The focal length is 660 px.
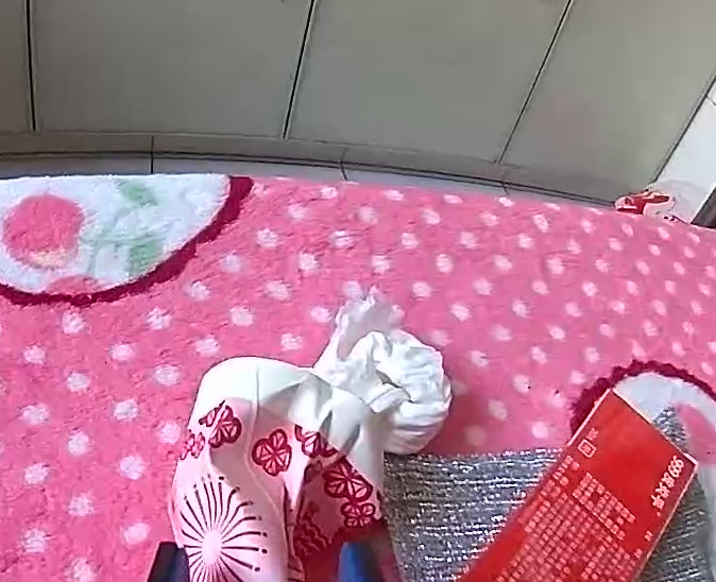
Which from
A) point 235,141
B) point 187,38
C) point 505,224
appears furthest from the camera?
point 235,141

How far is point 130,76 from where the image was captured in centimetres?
89.9

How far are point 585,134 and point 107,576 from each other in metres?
1.193

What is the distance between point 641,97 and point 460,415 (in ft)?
3.622

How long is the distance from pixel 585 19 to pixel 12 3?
86.5cm

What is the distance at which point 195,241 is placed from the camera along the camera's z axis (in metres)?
0.229

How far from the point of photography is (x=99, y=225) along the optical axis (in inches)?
8.64

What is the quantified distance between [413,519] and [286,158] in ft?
3.149

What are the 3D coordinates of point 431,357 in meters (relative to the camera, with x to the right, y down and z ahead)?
(0.022, 0.019, 0.195)

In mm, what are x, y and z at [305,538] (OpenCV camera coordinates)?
(-12, 61, 153)

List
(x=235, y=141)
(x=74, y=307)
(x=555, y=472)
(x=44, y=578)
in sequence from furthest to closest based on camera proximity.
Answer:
(x=235, y=141)
(x=74, y=307)
(x=555, y=472)
(x=44, y=578)

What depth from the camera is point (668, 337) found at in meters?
0.281

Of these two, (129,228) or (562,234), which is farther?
(562,234)

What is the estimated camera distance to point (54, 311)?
0.198 meters

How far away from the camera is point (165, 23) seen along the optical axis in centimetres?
85.3

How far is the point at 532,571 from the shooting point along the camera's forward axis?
0.152m

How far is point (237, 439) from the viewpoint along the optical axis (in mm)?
143

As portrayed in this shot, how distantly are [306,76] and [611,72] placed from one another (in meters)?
0.536

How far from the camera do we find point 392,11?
917mm

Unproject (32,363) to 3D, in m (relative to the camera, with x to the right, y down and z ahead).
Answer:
(-0.100, 0.020, 0.184)

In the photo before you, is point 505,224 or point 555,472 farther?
point 505,224

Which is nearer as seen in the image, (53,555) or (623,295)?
(53,555)

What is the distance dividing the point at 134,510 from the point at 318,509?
0.052m
